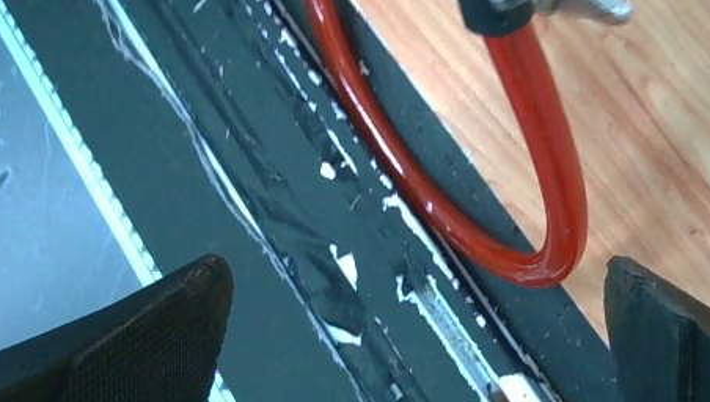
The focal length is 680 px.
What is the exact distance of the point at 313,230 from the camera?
1.001ft

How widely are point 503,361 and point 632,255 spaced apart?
0.068 meters

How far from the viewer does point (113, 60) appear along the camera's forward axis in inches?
13.63

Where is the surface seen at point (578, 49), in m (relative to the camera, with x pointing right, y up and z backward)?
(0.090, 0.061, -0.260)

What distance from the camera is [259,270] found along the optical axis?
0.313m

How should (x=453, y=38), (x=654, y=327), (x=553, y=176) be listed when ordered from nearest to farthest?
(x=654, y=327), (x=553, y=176), (x=453, y=38)

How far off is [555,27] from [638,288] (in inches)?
6.84

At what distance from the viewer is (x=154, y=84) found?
337 mm

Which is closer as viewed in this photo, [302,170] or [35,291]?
[302,170]

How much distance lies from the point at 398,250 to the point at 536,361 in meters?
0.074

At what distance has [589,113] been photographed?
0.258 metres

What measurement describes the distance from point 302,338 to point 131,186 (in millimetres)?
114

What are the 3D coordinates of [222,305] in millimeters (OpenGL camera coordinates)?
(-27, -22, -149)

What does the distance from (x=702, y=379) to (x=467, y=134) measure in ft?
0.648

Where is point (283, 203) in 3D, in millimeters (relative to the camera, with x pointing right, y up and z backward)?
(-31, -1, -311)

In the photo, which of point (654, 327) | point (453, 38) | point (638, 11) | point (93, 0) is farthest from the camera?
point (93, 0)

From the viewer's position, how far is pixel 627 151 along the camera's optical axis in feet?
0.827

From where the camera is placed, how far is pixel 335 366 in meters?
0.297

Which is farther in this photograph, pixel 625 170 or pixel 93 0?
pixel 93 0

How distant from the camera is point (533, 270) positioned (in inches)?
9.81

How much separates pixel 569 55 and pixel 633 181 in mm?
57

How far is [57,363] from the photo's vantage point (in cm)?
9.2

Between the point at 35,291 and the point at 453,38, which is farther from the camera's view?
the point at 35,291
